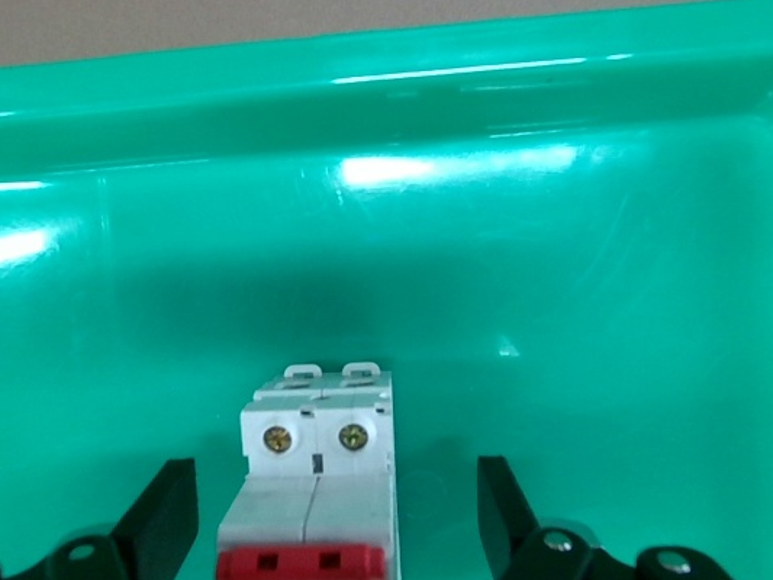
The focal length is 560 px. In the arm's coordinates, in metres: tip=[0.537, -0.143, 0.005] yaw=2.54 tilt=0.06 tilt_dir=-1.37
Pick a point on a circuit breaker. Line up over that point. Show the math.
Circuit breaker: pixel (315, 493)
Going straight down, the gripper lands at: (336, 474)
Offset right in the image ≈ -0.001 m
Offset up in the image ≈ 0.012 m, ignoring height (the point only appears below the landing spot because of the viewpoint)
Image right, in the arm's axes = (cos(yaw), sin(yaw)) = (cos(2.54), sin(2.54)) = (-0.824, 0.566)
Image up, in the arm's axes = (-sin(yaw), cos(yaw)) = (-0.566, -0.824)
Move = offset right · image right + offset up · image up = -0.001 · (-0.824, 0.566) + 0.012 · (-0.566, -0.824) = (-0.006, -0.010) m
Target = tip + move = (0.537, -0.143) + (-0.006, -0.010) = (0.531, -0.153) m
Distance to move = √((-0.006)² + (-0.010)²) = 0.012 m
Lined up before moving (within 0.02 m)? 0.012 < 0.02, so yes
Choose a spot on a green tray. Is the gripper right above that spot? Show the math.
Green tray: pixel (559, 284)
Going straight down, the gripper lands at: (336, 474)
Offset right in the image ≈ 0.066 m
Offset up in the image ≈ 0.054 m
Image right, in the arm's axes = (cos(yaw), sin(yaw)) = (cos(2.54), sin(2.54)) = (-0.824, 0.566)
Image up, in the arm's axes = (-sin(yaw), cos(yaw)) = (-0.566, -0.824)
Move = offset right · image right + offset up · image up = 0.066 · (-0.824, 0.566) + 0.054 · (-0.566, -0.824) = (-0.085, -0.007) m
Target = tip + move = (0.537, -0.143) + (-0.085, -0.007) = (0.452, -0.150) m
Distance to move = √((-0.085)² + (-0.007)²) = 0.085 m
Lined up (within 0.02 m)? 0.085 ≥ 0.02, so no
